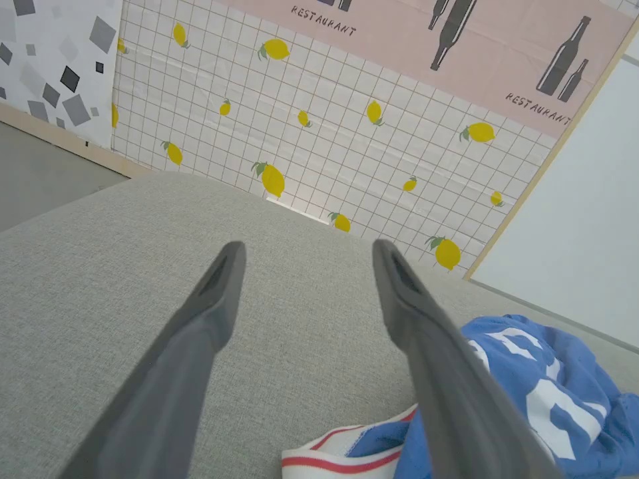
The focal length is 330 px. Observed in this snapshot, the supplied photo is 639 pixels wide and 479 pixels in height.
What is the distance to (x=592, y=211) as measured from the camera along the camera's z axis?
106.3cm

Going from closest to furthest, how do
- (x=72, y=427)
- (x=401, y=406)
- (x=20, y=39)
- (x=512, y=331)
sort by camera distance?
(x=72, y=427) < (x=401, y=406) < (x=512, y=331) < (x=20, y=39)

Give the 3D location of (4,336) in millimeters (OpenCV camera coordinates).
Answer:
(-208, 66, 194)

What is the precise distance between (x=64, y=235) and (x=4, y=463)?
207 mm

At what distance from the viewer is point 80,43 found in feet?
2.913

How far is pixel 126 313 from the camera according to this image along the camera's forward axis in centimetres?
24.0

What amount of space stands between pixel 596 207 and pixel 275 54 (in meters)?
1.092

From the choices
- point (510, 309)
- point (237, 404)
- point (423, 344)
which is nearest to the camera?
point (423, 344)

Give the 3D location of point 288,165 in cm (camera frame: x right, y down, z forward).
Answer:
(-9.5, -22.9, 97.4)

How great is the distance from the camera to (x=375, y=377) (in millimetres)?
272

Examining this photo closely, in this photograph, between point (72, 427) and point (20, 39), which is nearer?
point (72, 427)

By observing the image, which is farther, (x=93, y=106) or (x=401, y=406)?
(x=93, y=106)

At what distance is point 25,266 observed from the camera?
0.245m

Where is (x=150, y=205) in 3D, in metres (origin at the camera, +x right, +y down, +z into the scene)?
(-0.207, -0.042, 0.379)

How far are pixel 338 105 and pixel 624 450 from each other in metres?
0.841

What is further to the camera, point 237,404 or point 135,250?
point 135,250

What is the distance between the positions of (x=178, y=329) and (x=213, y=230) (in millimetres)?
315

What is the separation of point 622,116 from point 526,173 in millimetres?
352

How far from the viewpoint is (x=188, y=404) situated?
0.213ft

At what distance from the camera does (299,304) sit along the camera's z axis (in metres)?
0.313

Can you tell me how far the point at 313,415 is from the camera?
228 mm

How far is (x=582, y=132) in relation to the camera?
95.8cm

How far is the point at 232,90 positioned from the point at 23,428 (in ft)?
2.997
